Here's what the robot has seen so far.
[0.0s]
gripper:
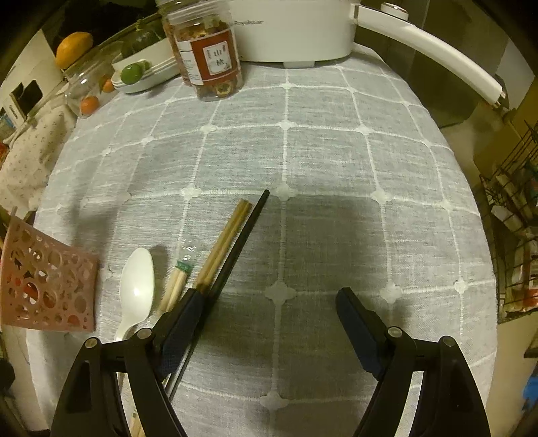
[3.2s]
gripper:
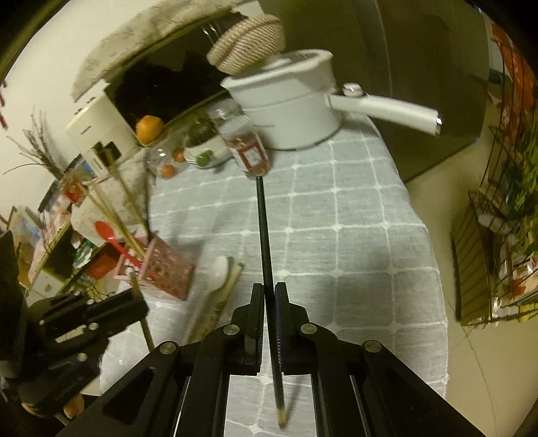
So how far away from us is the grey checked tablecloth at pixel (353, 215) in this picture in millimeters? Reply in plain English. That's 279 mm.
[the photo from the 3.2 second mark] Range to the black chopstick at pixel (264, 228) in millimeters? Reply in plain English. It's about 144 mm away.
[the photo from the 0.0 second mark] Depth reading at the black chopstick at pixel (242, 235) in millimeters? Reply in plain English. Depth: 133 mm.
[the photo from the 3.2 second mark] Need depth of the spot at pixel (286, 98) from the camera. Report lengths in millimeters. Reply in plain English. Depth: 294 mm.
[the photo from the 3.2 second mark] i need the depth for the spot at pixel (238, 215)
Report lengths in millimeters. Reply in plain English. About 356 mm.
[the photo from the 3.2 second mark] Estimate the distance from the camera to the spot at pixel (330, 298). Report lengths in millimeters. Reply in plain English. Approximately 231 mm.
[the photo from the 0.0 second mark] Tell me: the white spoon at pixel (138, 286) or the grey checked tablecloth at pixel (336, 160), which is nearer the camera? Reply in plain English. The white spoon is nearer the lens.
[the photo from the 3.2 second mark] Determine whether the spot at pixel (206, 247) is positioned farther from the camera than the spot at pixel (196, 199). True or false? False.
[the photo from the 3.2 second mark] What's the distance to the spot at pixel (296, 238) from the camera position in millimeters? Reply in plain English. Around 295 mm.
